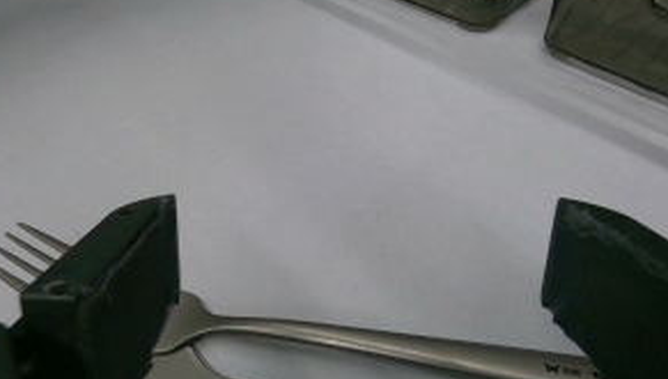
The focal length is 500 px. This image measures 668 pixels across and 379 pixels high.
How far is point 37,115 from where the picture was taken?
22.4cm

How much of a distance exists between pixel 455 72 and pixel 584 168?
0.07 meters

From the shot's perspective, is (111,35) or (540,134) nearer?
(540,134)

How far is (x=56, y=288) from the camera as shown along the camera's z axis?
0.06 meters

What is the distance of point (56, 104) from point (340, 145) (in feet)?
0.46

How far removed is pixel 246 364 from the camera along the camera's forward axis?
13.8cm

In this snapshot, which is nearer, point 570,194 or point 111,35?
point 570,194

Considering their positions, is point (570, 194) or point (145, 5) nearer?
point (570, 194)

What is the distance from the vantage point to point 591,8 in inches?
7.51

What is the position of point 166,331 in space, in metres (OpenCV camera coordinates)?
(-0.048, 0.041, 0.142)

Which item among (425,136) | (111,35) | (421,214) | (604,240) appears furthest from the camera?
(111,35)

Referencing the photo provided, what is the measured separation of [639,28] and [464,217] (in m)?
0.10

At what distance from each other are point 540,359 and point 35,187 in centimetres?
18.8

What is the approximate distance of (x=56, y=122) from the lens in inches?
8.64

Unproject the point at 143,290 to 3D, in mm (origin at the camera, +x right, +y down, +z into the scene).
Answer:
(-29, 15, 74)

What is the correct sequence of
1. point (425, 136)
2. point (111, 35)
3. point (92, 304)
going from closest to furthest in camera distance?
point (92, 304) < point (425, 136) < point (111, 35)

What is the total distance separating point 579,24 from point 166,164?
0.560ft

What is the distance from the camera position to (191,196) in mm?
182

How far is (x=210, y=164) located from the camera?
0.19 m

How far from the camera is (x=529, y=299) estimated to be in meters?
0.14

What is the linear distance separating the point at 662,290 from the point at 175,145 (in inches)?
6.83

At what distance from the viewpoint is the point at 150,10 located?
279mm

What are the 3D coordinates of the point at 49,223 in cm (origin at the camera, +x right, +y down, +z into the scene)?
(-10.5, 1.3, 18.0)
